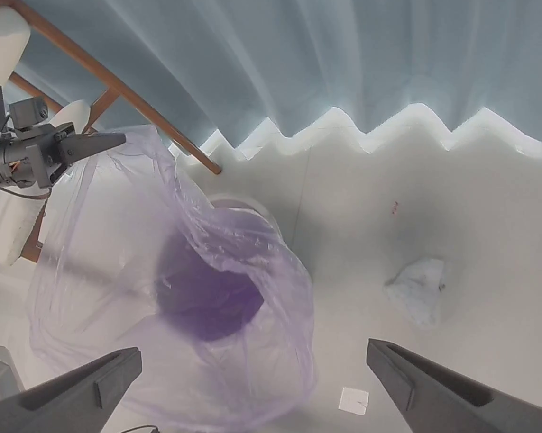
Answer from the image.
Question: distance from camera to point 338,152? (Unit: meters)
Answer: 0.626 m

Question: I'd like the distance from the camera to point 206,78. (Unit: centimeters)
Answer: 54.6 cm

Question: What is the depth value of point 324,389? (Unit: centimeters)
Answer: 40.7 cm

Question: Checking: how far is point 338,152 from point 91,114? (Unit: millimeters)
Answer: 600 mm

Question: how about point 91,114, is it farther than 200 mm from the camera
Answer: yes

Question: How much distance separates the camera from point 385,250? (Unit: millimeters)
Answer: 480 mm

